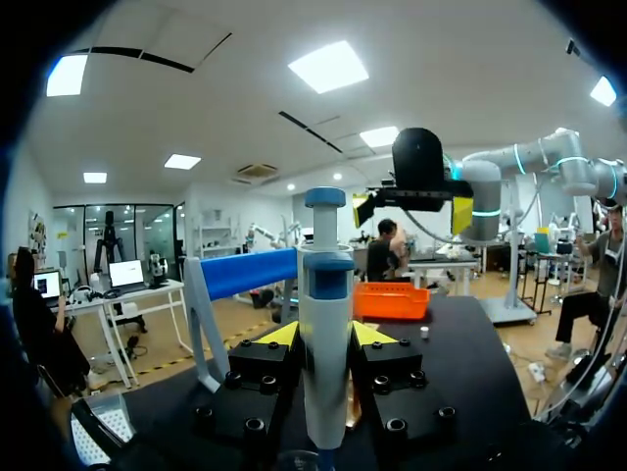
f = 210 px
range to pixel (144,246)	398 cm
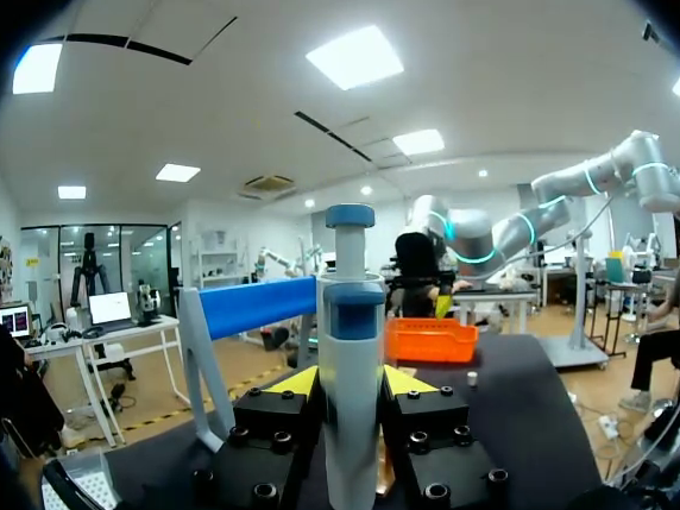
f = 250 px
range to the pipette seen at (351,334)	9 cm
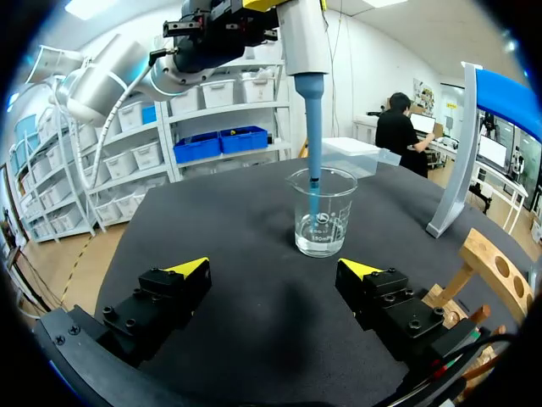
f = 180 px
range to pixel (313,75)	10 cm
